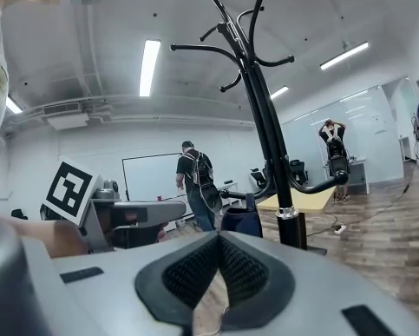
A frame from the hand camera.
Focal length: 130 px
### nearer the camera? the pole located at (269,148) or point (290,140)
the pole located at (269,148)

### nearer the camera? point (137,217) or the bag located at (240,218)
point (137,217)

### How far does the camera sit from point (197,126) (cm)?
417.0 centimetres

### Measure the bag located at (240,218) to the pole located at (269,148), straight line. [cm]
16.4 centimetres

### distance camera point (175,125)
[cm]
386.4 centimetres

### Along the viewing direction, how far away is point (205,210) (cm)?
201.1 centimetres

